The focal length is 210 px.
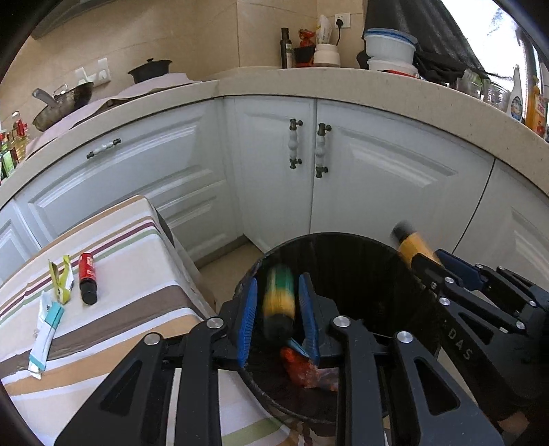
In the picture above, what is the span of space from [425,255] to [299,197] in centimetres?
41.8

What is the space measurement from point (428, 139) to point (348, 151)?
16.0cm

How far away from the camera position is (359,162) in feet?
1.166

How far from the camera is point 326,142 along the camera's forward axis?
38.9 centimetres

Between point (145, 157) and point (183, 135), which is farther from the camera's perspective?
point (183, 135)

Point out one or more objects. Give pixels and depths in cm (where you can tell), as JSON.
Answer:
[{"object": "small red bottle", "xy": [87, 278]}, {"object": "teal-and-white packet", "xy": [46, 329]}, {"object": "yellow-green wrapper", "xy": [63, 280]}, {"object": "green-and-yellow bottle", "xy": [279, 302]}, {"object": "striped tablecloth", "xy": [130, 309], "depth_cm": 14.8}, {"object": "black trash bin", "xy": [343, 237], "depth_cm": 31.3}]

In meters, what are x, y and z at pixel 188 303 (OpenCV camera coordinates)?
(-0.078, 0.064, 0.164)

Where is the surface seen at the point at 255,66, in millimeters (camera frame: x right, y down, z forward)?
(-86, -635, 631)

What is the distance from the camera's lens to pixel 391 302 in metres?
0.298

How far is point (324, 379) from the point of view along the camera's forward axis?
24.8 centimetres

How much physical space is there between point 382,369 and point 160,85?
30.98 inches

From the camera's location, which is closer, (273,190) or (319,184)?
(319,184)

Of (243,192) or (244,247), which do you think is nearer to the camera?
(243,192)

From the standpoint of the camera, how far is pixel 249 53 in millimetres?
581

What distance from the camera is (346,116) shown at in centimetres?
32.5

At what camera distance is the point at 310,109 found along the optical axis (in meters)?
0.374

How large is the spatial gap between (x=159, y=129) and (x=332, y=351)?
0.683 m

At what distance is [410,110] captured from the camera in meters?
0.210
